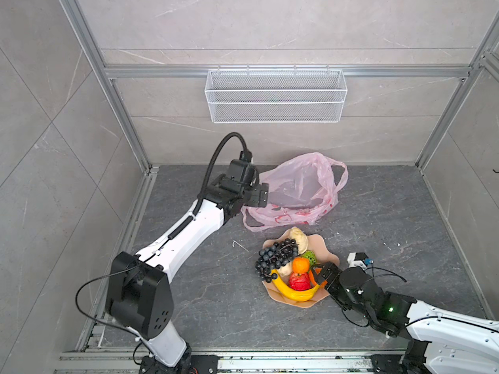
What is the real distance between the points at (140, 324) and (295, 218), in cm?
56.7
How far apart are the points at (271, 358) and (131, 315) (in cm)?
46.6
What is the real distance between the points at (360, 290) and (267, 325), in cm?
34.1
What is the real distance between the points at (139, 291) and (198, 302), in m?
0.42
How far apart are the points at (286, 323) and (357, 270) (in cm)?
30.6
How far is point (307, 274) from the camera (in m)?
0.85
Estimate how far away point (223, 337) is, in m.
0.81
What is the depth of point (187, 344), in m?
0.66
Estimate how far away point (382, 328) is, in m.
0.61
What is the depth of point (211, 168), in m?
0.61
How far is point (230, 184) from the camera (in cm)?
65.1
